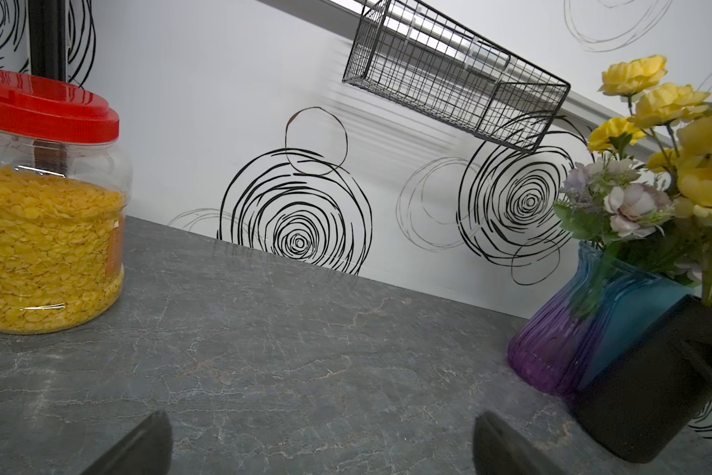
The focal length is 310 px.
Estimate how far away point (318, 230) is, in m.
0.646
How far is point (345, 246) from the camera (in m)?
0.666
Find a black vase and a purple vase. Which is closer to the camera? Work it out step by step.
Black vase: pixel (655, 403), depth: about 40.8 cm
Purple vase: pixel (553, 349), depth: about 49.0 cm
Comparison: 40.8 < 49.0
Closer: black vase
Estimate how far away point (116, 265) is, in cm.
33.9
